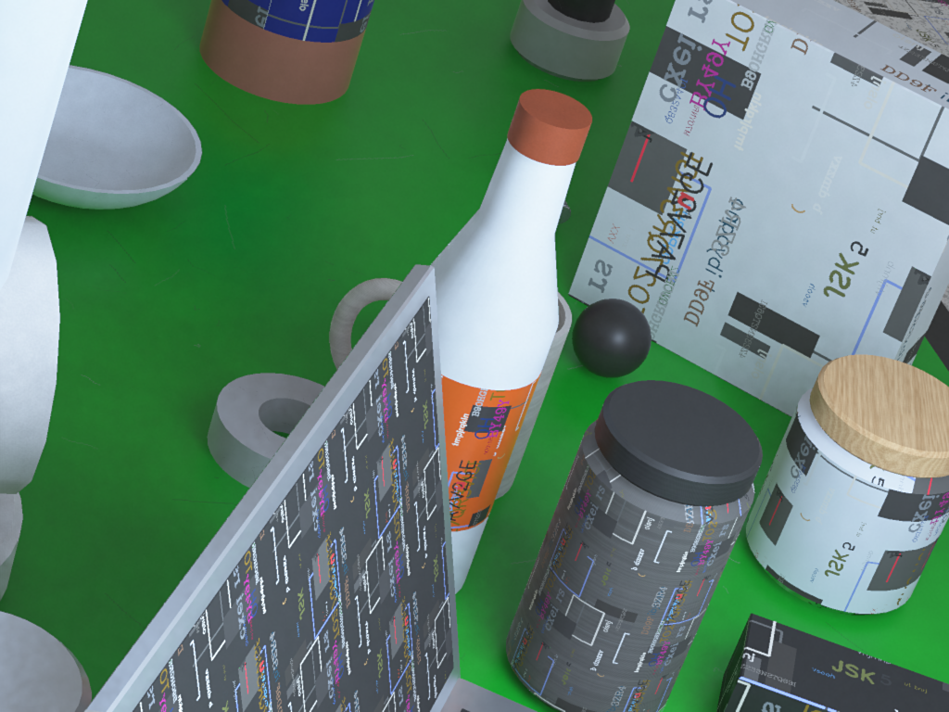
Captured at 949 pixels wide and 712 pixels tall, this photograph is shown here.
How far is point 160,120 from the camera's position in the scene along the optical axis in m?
1.387

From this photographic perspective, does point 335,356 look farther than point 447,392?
Yes

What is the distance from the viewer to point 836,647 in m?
1.145

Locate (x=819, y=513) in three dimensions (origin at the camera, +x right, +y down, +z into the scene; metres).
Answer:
(0.156, 0.071, 1.204)

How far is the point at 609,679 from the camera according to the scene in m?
1.094

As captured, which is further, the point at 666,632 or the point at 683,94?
the point at 683,94

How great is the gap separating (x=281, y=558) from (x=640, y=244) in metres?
0.526

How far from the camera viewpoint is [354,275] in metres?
1.356

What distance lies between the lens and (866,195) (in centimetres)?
129.8

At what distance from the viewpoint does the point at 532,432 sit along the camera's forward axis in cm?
128.4

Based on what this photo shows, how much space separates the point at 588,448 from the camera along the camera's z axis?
3.516ft

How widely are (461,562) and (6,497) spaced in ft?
0.657

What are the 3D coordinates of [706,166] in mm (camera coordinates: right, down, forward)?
(116, -95, 1334)

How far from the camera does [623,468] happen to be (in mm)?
1052

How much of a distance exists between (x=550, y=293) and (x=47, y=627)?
0.243 m

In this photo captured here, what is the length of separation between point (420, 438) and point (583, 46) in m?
0.629

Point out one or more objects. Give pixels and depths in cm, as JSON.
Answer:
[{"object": "jar", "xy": [634, 550], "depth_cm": 105.9}, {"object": "bowl", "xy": [114, 145], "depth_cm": 138.4}]

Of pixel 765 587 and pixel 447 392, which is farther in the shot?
pixel 765 587
